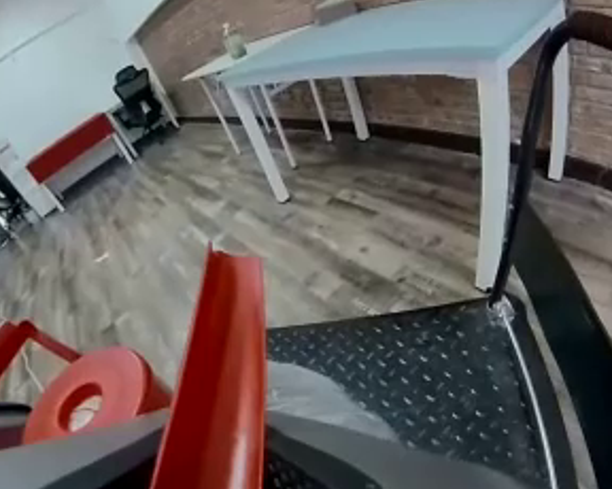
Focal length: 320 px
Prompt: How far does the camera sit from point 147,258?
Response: The camera is 174.9 cm from point 147,258.

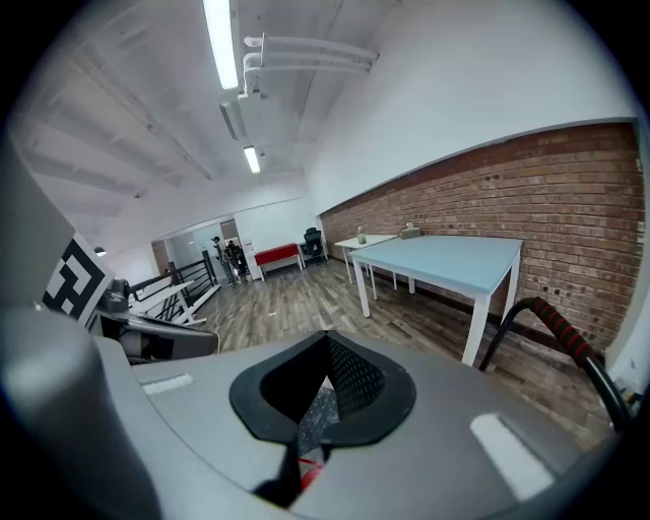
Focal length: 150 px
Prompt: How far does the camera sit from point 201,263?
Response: The camera is 376.4 cm from point 201,263.

